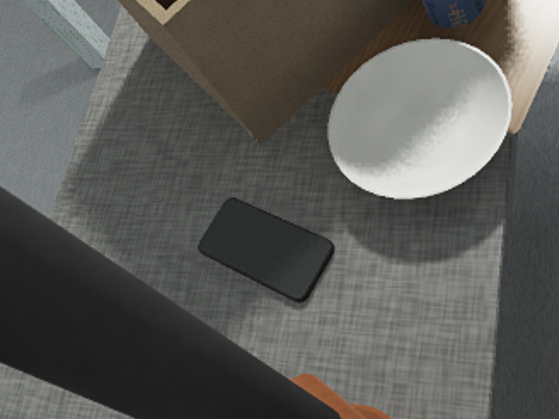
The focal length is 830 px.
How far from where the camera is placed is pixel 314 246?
2.691 ft

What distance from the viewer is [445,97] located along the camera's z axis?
83.9 centimetres

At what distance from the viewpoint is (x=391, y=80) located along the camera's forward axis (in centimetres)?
85.7

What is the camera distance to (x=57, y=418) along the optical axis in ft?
2.822

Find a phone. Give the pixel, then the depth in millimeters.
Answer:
(266,249), 840 millimeters

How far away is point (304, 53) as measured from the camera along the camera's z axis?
0.863m

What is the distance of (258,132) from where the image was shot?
2.937 ft

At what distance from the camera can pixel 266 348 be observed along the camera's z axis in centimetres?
80.2

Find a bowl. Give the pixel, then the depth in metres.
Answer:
(420, 118), 0.841 metres

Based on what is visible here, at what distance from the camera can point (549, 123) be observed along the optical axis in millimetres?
1769
